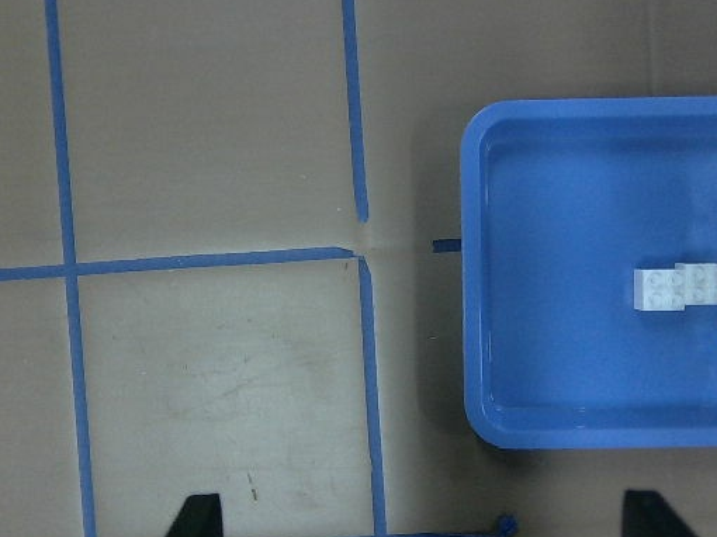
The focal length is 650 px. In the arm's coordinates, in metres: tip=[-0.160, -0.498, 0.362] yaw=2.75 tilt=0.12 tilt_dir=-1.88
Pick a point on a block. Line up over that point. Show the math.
Block: pixel (657, 287)
Spot straight below the gripper: (399, 340)
Error right in the picture ≈ 0.200 m
Error up in the picture ≈ 0.040 m
Picture right, in the arm's axes = (cos(yaw), sin(yaw)) = (cos(2.75), sin(2.75)) = (-0.924, 0.382)
Picture up, in the arm's axes = (-sin(yaw), cos(yaw)) = (-0.382, -0.924)
Move = error right × picture right + error up × picture up = 0.200 × (-0.924, 0.382) + 0.040 × (-0.382, -0.924) = (-0.200, 0.039) m
Goal = tip + move = (-0.160, -0.498) + (-0.200, 0.039) = (-0.360, -0.459) m
Length of the move = √((-0.200)² + 0.039²) = 0.204 m
Lined up before the move (within 0.02 m)? 0.204 ≥ 0.02, so no
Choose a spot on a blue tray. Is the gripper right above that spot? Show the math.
Blue tray: pixel (585, 191)
Spot straight below the gripper: (399, 340)
Error right in the picture ≈ 0.152 m
Error up in the picture ≈ 0.118 m
Picture right, in the arm's axes = (cos(yaw), sin(yaw)) = (cos(2.75), sin(2.75)) = (-0.924, 0.382)
Picture up, in the arm's axes = (-sin(yaw), cos(yaw)) = (-0.382, -0.924)
Move = error right × picture right + error up × picture up = 0.152 × (-0.924, 0.382) + 0.118 × (-0.382, -0.924) = (-0.186, -0.051) m
Goal = tip + move = (-0.160, -0.498) + (-0.186, -0.051) = (-0.346, -0.549) m
Length of the move = √((-0.186)² + (-0.051)²) = 0.193 m
Lined up (within 0.02 m)? 0.193 ≥ 0.02, so no
